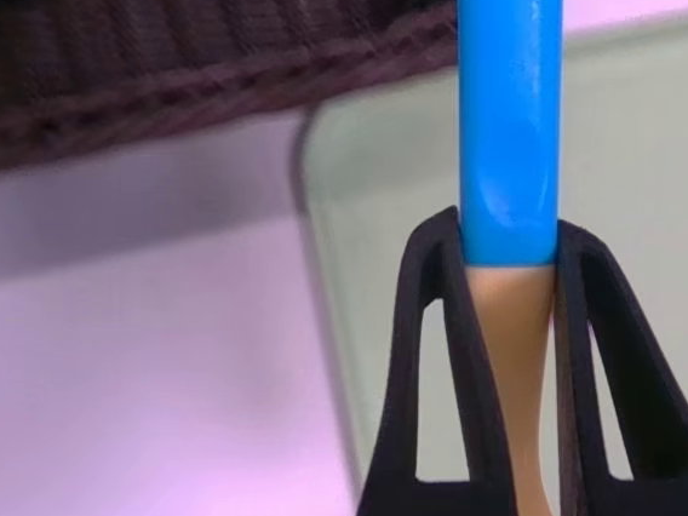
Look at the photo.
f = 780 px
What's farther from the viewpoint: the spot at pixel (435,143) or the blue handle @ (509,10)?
The spot at pixel (435,143)
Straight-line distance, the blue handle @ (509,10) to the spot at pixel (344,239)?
8.2 inches
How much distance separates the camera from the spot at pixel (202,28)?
12.3 inches
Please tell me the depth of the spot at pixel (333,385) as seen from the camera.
11.8 inches
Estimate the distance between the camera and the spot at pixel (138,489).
12.1 inches
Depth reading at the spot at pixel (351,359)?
11.7 inches
